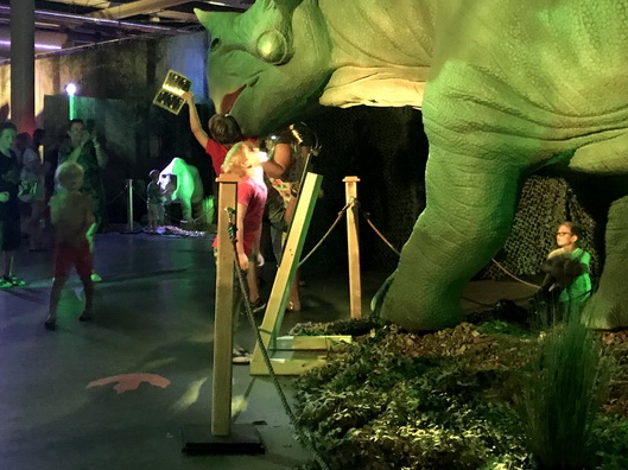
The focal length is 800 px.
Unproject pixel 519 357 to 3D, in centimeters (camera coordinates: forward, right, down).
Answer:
(370, 90, 53)

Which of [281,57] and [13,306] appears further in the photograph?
[13,306]

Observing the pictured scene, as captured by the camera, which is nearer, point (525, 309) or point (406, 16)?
point (406, 16)

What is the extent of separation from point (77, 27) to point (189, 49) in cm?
794

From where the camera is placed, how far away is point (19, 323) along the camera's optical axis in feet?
16.8

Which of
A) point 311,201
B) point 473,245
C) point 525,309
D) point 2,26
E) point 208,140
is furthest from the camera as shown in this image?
point 2,26

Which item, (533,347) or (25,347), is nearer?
(533,347)

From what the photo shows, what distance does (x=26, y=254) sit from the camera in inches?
336

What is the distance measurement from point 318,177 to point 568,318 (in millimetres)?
1628

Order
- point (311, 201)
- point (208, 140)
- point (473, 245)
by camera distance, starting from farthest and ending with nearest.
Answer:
point (208, 140)
point (311, 201)
point (473, 245)

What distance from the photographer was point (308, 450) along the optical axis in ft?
9.85

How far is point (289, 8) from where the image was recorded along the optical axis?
3776 mm

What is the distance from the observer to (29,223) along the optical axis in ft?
32.4

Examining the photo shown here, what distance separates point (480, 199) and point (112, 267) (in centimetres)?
508

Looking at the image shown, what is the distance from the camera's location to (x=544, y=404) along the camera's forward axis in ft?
7.84

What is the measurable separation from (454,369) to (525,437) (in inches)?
37.1

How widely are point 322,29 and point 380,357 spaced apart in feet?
5.10

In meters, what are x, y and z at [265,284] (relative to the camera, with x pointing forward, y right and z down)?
(6.46, -0.40, 0.38)

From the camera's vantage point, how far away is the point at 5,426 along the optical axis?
3.26m

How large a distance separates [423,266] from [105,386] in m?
1.59

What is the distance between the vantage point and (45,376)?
395cm

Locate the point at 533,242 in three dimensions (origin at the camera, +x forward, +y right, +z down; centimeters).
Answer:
(669, 176, 4)

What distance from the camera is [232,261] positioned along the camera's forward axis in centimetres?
302
